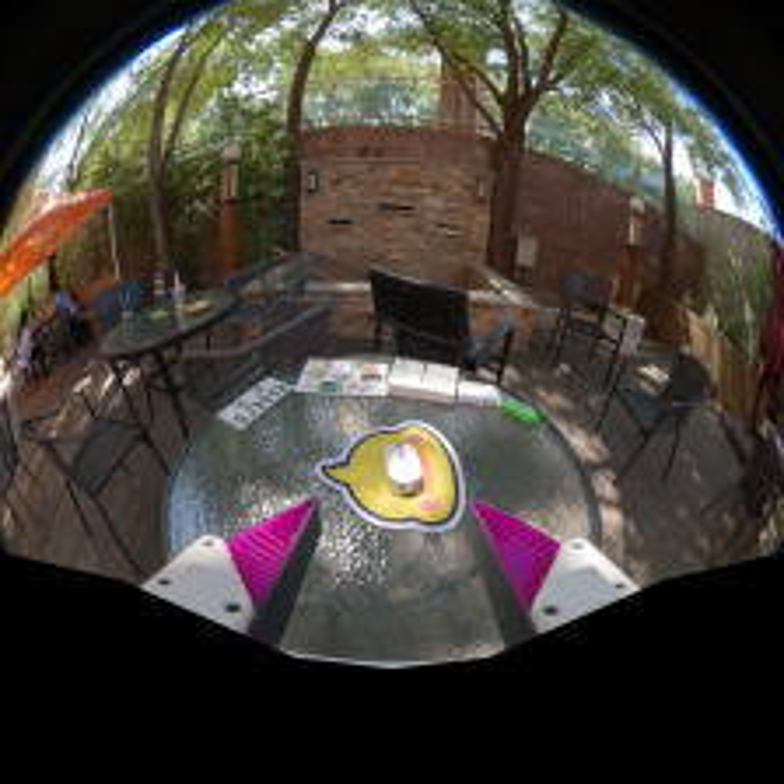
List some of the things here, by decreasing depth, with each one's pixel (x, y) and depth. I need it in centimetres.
black metal chair: [586, 299]; 237.3 cm
black metal chair: [278, 278]; 228.1 cm
lamp post: [229, 159]; 226.0 cm
black metal chair: [425, 320]; 118.9 cm
round glass table: [148, 330]; 100.0 cm
black metal chair: [292, 334]; 93.5 cm
open book: [418, 379]; 69.4 cm
green bottle: [516, 407]; 64.6 cm
yellow mouse pad: [355, 474]; 49.0 cm
white computer mouse: [404, 470]; 46.9 cm
round glass table: [369, 593]; 32.3 cm

